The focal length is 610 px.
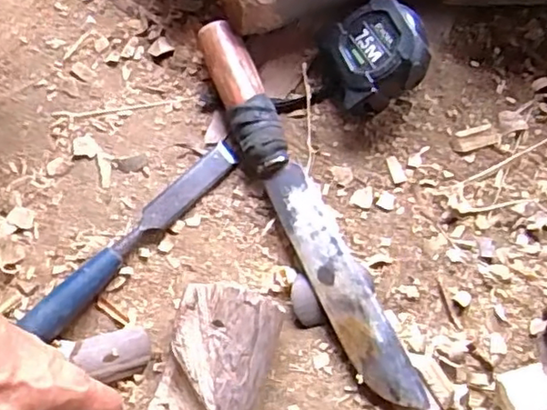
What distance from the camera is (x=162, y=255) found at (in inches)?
19.05

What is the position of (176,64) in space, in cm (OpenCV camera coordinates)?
(-8.7, -12.7, 55.0)

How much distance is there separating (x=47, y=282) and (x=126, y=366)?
0.093 metres

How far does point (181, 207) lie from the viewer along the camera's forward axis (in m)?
0.491

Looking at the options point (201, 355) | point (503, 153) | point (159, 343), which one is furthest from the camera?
point (503, 153)

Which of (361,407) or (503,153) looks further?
(503,153)

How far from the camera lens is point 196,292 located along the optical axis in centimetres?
43.4

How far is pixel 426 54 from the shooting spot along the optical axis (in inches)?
19.51

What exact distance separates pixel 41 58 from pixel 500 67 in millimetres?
410

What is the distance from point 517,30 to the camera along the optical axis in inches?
21.82

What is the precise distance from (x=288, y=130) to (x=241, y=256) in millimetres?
120

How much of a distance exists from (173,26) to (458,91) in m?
0.261

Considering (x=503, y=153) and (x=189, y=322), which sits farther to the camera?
(x=503, y=153)

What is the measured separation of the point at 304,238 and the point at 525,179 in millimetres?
199

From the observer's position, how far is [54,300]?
0.445m

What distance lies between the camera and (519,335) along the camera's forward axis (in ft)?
1.522

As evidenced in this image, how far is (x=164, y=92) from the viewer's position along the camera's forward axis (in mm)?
539

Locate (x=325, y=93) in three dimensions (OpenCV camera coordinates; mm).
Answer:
(45, -98, 534)

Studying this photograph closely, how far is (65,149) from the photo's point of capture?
1.679 feet

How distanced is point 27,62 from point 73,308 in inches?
9.47

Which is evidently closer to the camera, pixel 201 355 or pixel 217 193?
pixel 201 355

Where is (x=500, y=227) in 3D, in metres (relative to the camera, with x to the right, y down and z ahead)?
(0.186, 0.019, 0.500)

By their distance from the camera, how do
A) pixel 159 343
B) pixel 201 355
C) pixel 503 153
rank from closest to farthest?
pixel 201 355
pixel 159 343
pixel 503 153
